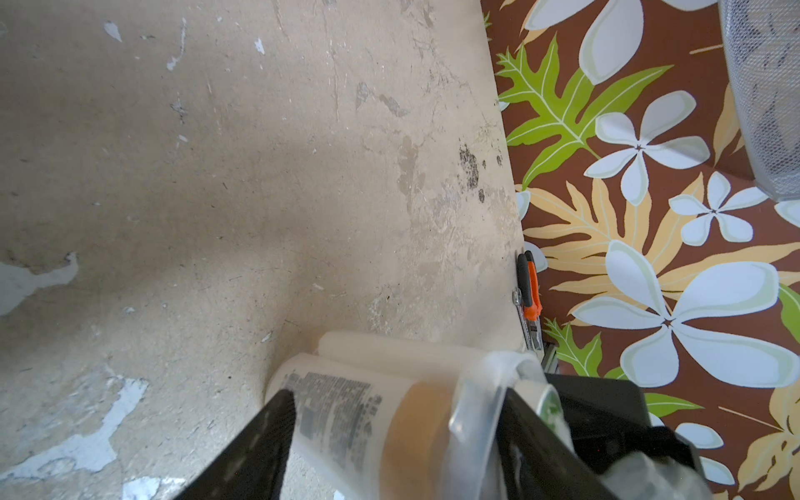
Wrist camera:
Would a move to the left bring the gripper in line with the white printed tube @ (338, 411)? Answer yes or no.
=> Yes.
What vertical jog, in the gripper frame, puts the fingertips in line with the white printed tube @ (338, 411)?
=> Down: 1.1 inches.
